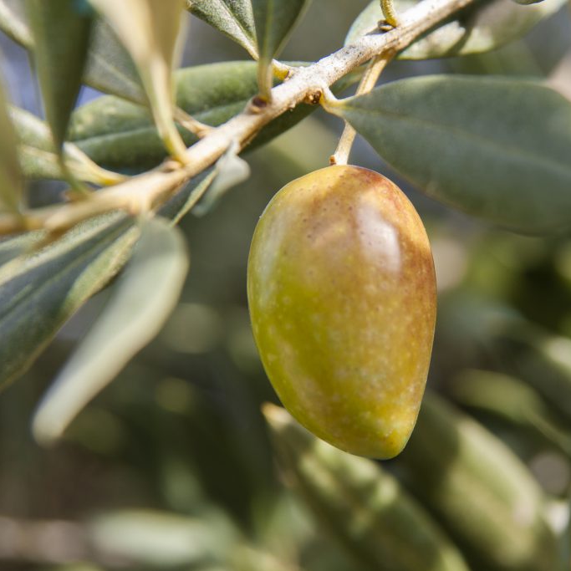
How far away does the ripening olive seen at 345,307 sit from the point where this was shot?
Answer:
around 105 millimetres
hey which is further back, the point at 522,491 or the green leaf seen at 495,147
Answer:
the point at 522,491
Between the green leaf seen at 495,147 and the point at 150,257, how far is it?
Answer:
around 31 millimetres
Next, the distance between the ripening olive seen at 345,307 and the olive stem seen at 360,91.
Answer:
around 26 millimetres
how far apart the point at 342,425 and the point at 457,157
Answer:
around 25 millimetres
